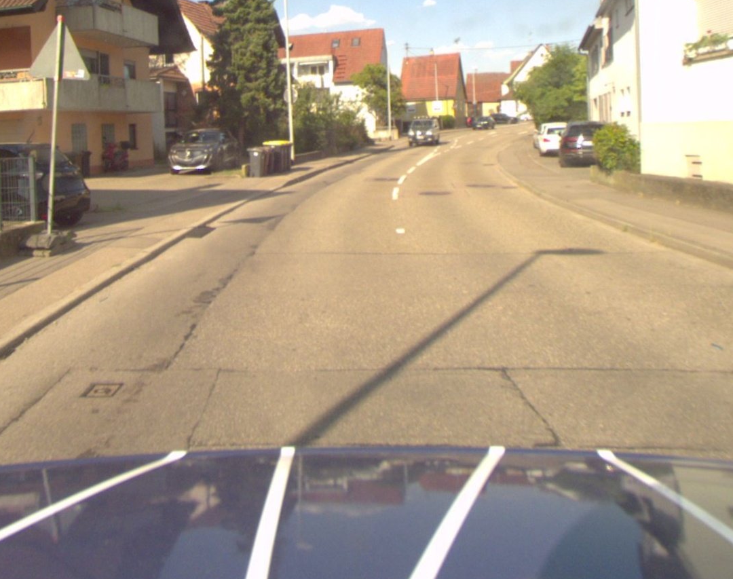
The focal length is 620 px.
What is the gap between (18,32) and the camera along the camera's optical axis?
683 inches

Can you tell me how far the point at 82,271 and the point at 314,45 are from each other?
204ft

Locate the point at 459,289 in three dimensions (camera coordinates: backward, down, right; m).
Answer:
(-8.59, -0.05, 1.15)

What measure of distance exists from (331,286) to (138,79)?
21.0 meters

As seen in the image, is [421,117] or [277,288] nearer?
[277,288]

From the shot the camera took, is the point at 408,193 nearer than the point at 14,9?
No

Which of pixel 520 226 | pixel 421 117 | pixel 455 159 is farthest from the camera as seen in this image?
pixel 421 117

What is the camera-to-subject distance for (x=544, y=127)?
4519 centimetres

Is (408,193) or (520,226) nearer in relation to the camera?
(520,226)

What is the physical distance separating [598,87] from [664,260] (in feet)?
94.8

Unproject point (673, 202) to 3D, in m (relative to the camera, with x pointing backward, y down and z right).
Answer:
(-12.03, -1.67, 5.51)

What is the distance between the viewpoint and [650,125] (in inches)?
490

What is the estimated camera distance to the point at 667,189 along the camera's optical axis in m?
12.2

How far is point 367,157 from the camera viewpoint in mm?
42143

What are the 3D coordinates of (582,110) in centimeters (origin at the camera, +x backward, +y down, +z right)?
(-4353, -1242, 1484)

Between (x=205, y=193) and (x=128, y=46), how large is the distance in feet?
33.1

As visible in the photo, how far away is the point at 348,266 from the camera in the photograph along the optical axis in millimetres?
9985

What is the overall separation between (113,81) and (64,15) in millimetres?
4122

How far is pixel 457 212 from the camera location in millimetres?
16495

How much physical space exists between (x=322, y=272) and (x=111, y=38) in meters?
15.9

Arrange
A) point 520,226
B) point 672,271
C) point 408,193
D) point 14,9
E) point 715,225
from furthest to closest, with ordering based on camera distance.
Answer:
1. point 408,193
2. point 14,9
3. point 520,226
4. point 715,225
5. point 672,271

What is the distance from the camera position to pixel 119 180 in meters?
20.0

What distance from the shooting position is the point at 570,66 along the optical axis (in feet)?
144
